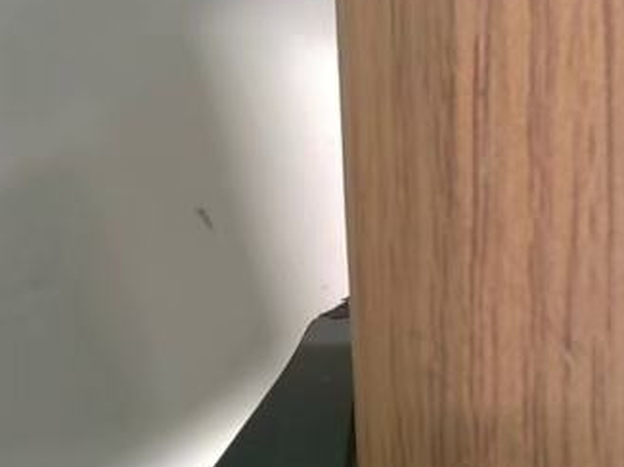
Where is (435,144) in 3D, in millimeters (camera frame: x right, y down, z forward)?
(9, -6, 52)

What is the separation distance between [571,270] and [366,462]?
2.2 cm

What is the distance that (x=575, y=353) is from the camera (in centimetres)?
5.1

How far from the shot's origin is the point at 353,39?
0.057 m

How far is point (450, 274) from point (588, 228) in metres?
0.010

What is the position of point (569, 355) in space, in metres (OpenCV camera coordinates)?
(0.018, 0.009, 0.051)

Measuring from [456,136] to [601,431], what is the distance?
0.023 m

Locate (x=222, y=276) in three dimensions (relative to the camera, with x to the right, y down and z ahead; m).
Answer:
(-0.017, 0.009, 0.154)

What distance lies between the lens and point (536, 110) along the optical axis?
0.167 feet

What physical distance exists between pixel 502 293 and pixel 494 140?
0.42 inches

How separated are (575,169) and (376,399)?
0.022 metres

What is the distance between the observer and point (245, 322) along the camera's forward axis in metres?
0.157

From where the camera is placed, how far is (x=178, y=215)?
0.148 metres

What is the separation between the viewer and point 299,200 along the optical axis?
179mm

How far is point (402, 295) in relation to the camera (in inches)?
2.13

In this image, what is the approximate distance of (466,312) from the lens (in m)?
0.052

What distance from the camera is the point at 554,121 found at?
0.166 feet
